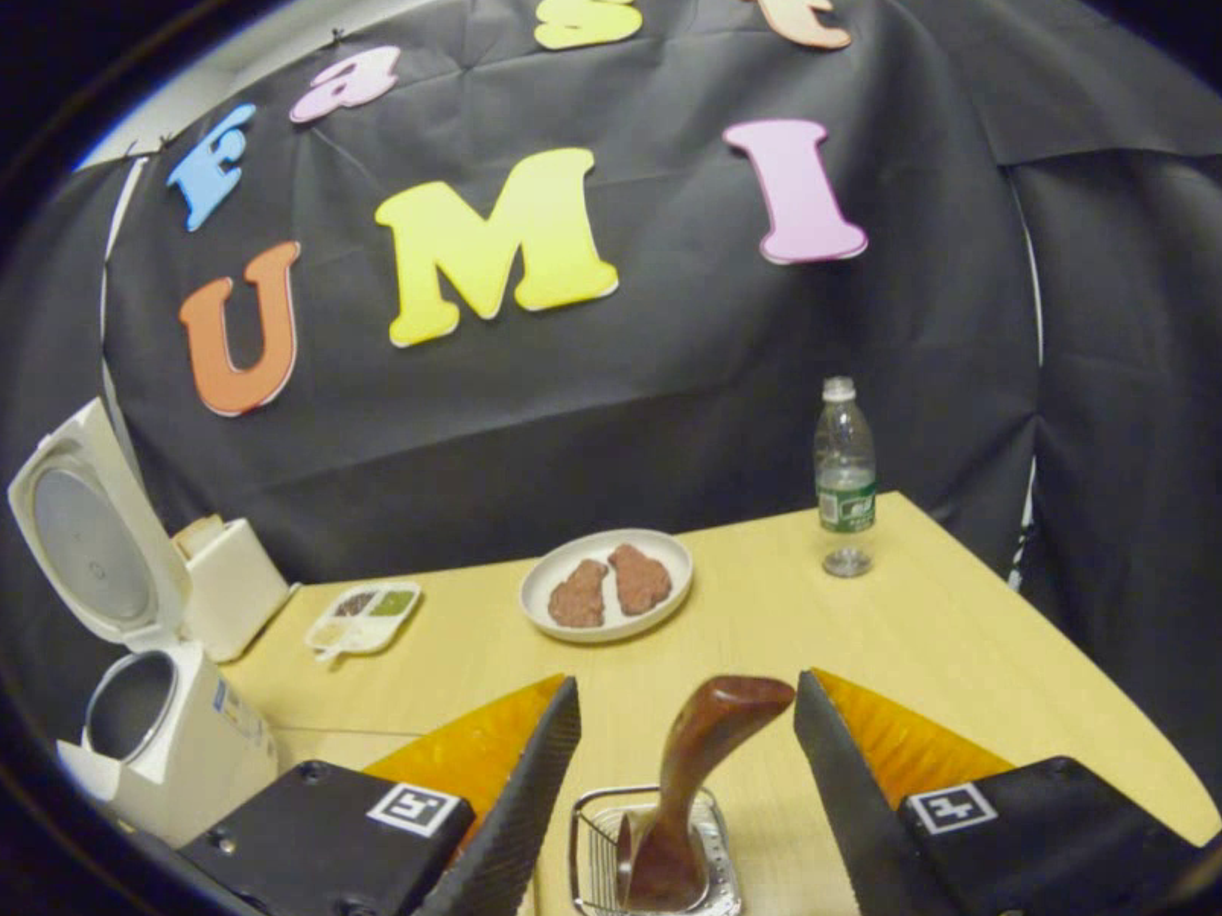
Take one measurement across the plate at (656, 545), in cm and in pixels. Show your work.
Real span ≈ 19.8 cm
Opposite edges: (520, 608), (692, 565)
Span in pixels = √((692 - 520)² + (608 - 565)²) = 177 px
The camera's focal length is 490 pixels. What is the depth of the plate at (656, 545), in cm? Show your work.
Depth = focal length · real span / span in pixels = 490 · 19.8 / 177 = 54.8 cm
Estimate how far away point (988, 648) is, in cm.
33.6
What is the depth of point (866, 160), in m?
0.566
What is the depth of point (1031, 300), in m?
0.646
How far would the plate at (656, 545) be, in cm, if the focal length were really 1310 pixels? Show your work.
Depth = focal length · real span / span in pixels = 1310 · 19.8 / 177 = 146.5 cm
